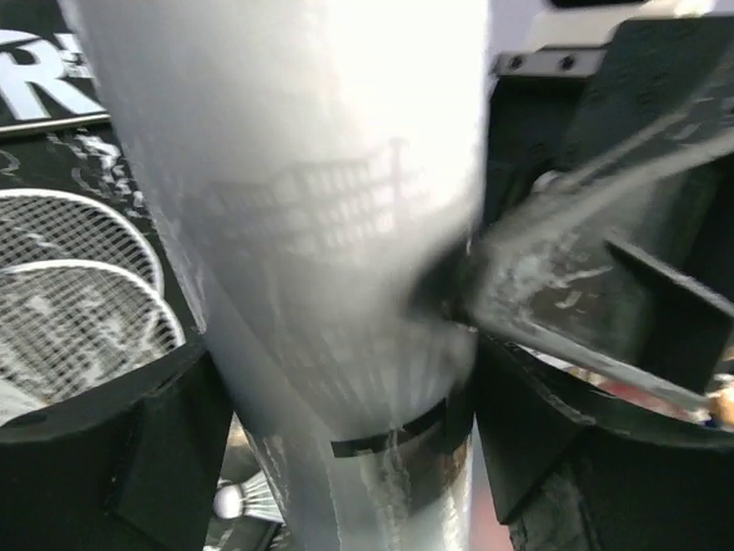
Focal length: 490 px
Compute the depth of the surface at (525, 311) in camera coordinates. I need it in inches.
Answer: 3.1 inches.
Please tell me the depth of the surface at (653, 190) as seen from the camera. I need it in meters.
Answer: It's about 0.094 meters away.
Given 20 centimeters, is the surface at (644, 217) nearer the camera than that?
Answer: Yes
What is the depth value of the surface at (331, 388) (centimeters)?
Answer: Looks like 9.1 centimeters.
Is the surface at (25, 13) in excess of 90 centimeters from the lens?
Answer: No
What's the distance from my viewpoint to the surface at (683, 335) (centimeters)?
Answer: It's about 11.2 centimeters away.
